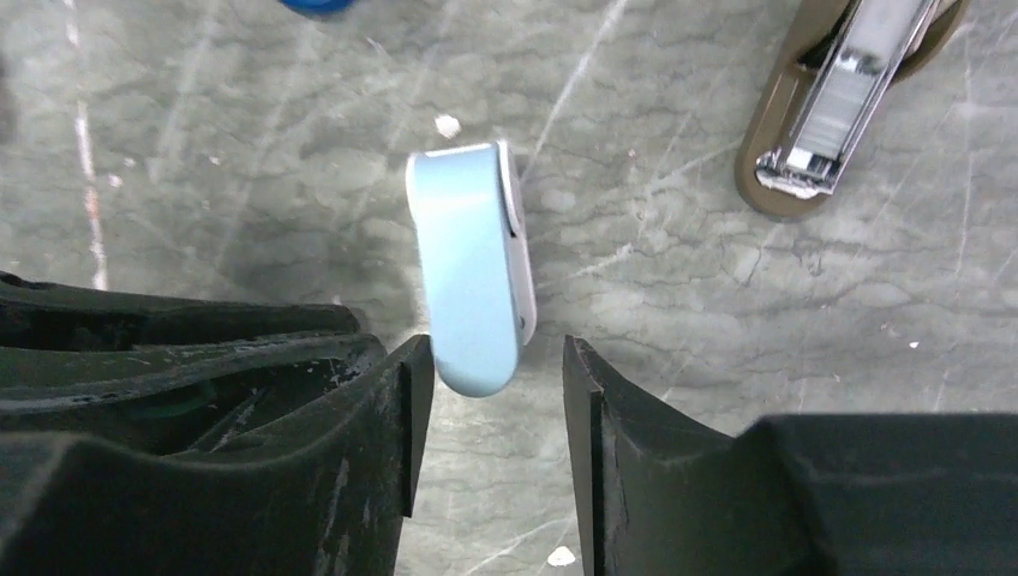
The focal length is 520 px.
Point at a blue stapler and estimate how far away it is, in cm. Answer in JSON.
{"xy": [465, 198], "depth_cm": 12.4}
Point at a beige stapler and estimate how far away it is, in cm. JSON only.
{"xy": [860, 42], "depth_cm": 12.4}
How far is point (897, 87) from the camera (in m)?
0.143
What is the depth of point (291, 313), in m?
0.152
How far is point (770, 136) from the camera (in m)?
0.141
